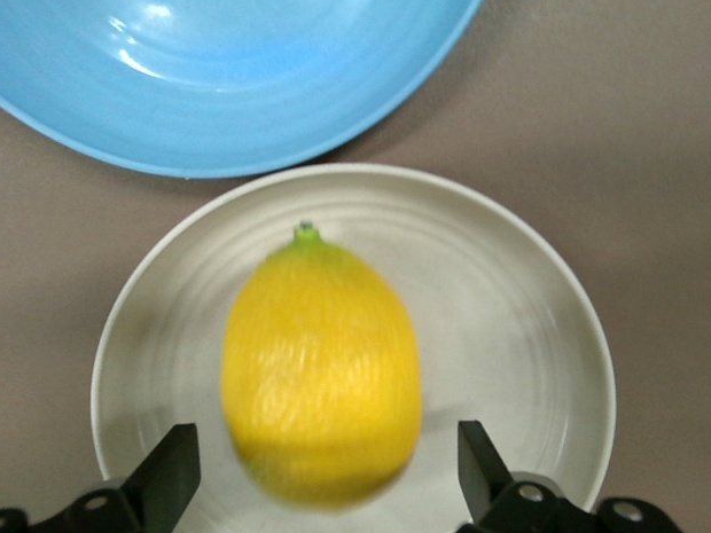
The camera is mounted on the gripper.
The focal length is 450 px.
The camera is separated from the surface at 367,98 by 14.4 cm.
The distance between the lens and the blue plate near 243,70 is 14.9 cm.
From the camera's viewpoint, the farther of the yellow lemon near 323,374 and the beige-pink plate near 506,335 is the beige-pink plate.
